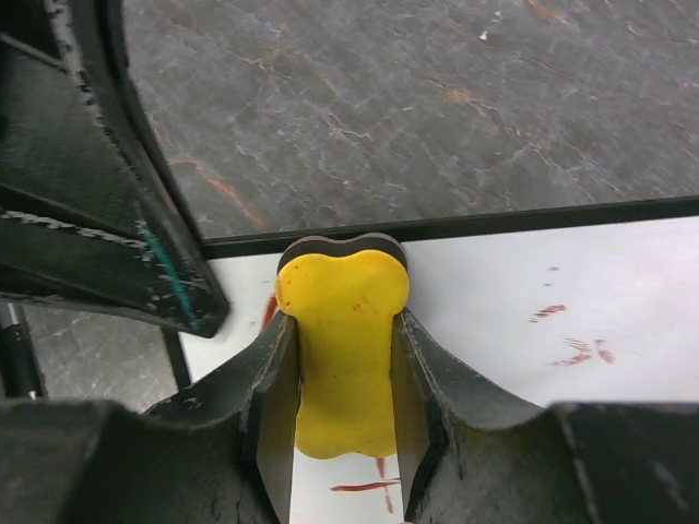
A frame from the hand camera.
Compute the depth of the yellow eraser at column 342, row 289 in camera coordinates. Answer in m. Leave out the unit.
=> 0.130
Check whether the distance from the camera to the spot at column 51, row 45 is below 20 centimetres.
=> Yes.
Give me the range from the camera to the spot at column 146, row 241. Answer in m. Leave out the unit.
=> 0.136
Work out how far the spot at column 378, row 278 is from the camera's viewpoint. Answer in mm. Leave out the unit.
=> 130
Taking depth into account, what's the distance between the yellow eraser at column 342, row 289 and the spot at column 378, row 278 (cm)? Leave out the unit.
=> 1.0
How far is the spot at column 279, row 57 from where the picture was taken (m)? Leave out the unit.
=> 0.357
